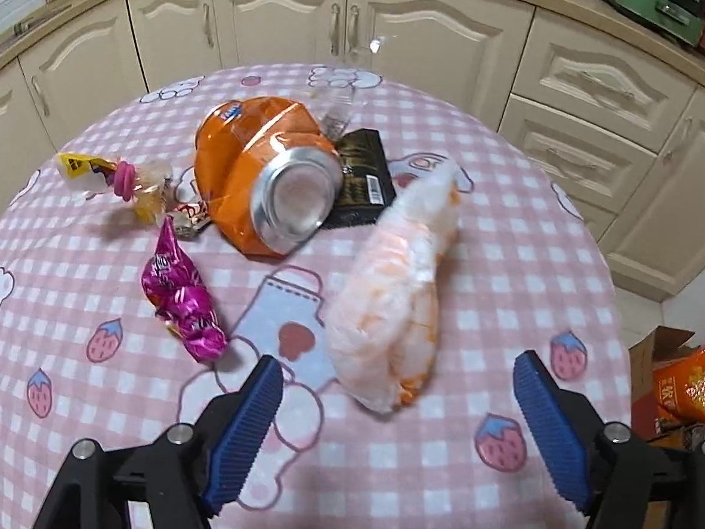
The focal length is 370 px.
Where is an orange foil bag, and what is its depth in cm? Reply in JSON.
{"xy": [692, 387], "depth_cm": 67.3}
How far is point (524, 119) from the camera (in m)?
0.78
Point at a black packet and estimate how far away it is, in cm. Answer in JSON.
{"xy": [368, 193], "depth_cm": 24.1}
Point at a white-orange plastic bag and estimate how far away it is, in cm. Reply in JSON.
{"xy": [381, 322], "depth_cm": 14.5}
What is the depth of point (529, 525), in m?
0.14
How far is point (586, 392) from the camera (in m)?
0.18
